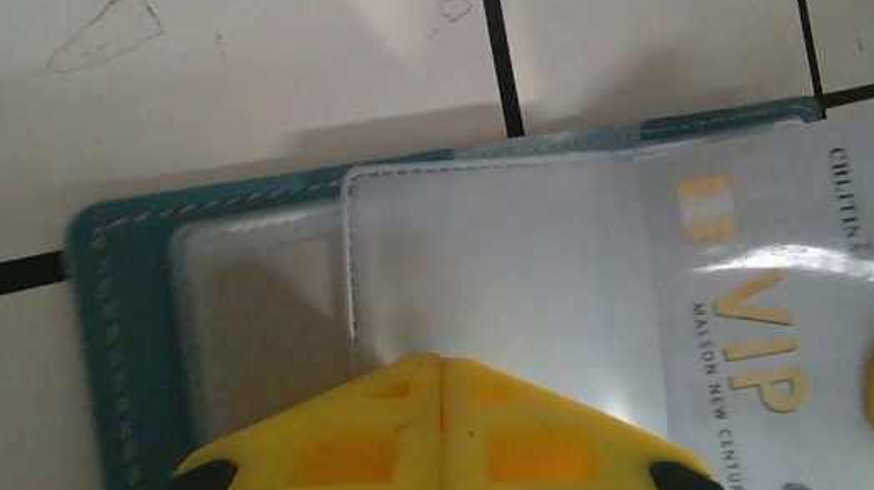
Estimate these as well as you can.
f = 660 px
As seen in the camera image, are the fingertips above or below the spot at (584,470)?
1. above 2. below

1.

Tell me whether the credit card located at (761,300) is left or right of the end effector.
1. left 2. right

2.

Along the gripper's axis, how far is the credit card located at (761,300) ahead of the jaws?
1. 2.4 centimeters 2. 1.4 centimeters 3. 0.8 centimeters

1.

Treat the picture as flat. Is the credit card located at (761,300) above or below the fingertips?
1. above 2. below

1.

